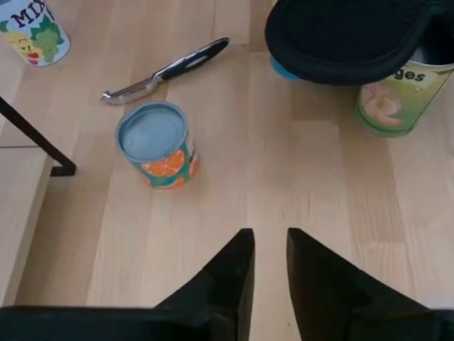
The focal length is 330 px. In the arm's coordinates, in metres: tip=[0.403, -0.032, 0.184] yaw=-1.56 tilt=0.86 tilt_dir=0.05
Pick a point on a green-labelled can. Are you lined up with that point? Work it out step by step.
Green-labelled can: pixel (394, 97)
Where the gripper would land if lowered vertically: (263, 314)
Error right in the picture ≈ 0.120 m
Error up in the picture ≈ 0.168 m
Picture right, in the arm's axes = (cos(yaw), sin(yaw)) = (cos(-1.56), sin(-1.56)) = (0.011, -1.000)
Picture up, in the arm's axes = (-sin(yaw), cos(yaw)) = (1.000, 0.011)
Move = error right · picture right + error up · picture up = 0.120 · (0.011, -1.000) + 0.168 · (1.000, 0.011) = (0.169, -0.118) m
Target = tip + move = (0.403, -0.032) + (0.169, -0.118) = (0.572, -0.150) m
Distance to move = √(0.169² + (-0.118)²) = 0.206 m
Lined up (within 0.02 m)? 0.206 ≥ 0.02, so no
